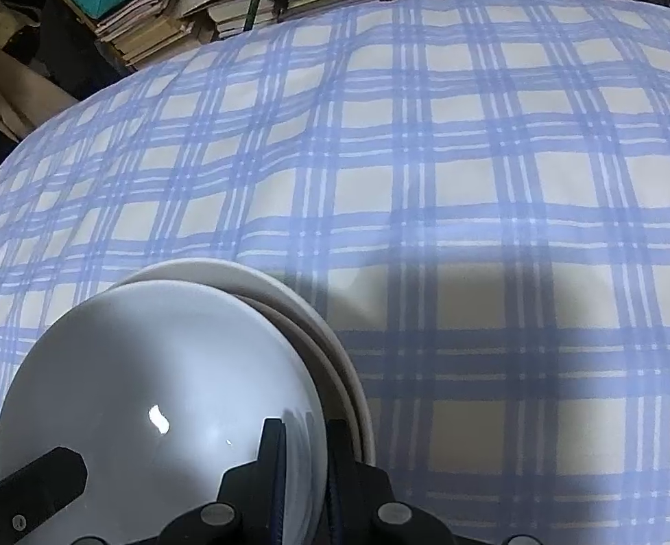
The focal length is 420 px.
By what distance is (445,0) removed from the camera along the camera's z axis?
281mm

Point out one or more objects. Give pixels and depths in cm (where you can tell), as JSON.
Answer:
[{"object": "wider cream bowl", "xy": [345, 377]}, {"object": "glossy white bowl", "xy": [167, 418], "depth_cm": 14.2}]

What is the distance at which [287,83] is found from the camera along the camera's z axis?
10.92 inches

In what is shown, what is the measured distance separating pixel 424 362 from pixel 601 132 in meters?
0.152

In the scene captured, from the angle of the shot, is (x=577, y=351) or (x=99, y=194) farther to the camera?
(x=99, y=194)

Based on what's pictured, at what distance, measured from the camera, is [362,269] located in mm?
190

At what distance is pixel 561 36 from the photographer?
223 millimetres

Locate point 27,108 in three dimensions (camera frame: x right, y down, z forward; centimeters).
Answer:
(-79.6, -47.1, 84.9)

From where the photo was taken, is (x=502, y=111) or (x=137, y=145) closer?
(x=502, y=111)

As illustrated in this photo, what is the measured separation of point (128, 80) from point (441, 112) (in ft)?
1.103

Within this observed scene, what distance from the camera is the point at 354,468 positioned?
0.092 meters

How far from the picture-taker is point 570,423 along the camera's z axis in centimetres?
13.5

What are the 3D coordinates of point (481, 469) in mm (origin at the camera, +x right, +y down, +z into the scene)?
(56, 72, 139)

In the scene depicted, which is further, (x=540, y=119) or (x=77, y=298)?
(x=77, y=298)

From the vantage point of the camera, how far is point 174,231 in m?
0.241

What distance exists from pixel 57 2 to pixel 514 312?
1242 millimetres

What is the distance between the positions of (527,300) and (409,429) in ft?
0.232

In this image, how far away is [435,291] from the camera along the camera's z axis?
0.175 metres
